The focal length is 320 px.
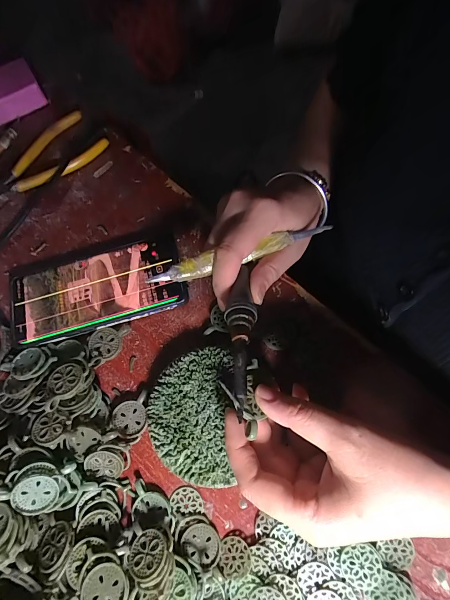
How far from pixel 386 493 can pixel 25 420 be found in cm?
25.8

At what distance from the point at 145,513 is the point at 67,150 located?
371 mm

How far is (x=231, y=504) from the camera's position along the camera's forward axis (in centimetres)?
23.2

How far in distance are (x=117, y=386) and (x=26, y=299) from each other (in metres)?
0.12

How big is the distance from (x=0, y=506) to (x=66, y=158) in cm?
33.6

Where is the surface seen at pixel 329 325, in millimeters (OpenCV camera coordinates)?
(90, 23, 279)

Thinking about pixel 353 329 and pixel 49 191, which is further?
pixel 49 191

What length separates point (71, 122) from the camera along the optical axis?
0.38 metres

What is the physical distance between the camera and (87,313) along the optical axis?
0.933 feet

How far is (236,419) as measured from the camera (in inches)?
7.87

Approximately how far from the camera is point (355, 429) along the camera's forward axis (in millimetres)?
170

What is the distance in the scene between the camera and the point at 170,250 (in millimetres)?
308

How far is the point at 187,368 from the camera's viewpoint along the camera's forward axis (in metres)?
0.25

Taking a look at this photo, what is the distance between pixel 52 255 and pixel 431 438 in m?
0.37

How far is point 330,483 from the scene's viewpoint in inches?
6.59

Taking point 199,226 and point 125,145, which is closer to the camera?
point 199,226

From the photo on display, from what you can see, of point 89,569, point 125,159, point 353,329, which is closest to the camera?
point 89,569

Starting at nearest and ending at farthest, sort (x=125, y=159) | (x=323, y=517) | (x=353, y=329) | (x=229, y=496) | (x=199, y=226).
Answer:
(x=323, y=517) → (x=229, y=496) → (x=353, y=329) → (x=199, y=226) → (x=125, y=159)

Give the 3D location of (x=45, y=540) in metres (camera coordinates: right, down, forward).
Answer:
(-0.127, 0.171, 0.212)

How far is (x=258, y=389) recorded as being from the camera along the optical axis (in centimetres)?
20.1

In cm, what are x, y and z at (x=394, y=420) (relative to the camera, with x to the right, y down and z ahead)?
(13.0, 9.3, 24.3)

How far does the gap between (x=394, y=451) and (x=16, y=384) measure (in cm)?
28.1
